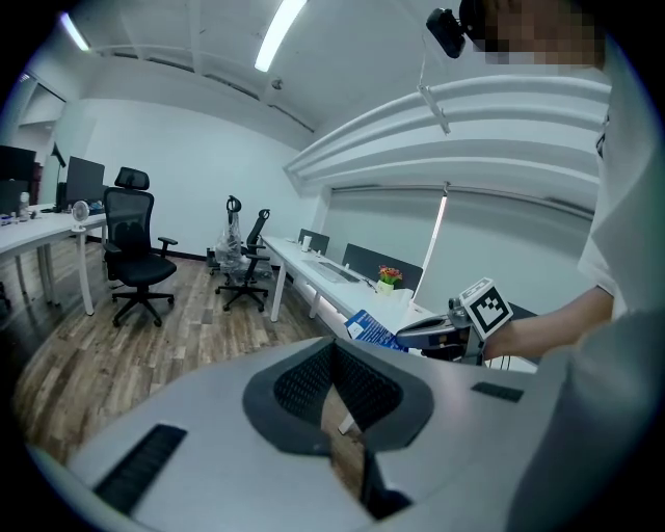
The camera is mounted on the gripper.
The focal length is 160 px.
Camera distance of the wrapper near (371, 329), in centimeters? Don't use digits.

twenty-six centimetres

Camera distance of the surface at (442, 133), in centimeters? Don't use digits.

eighty-seven centimetres

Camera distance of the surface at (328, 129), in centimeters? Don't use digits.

two hundred forty centimetres

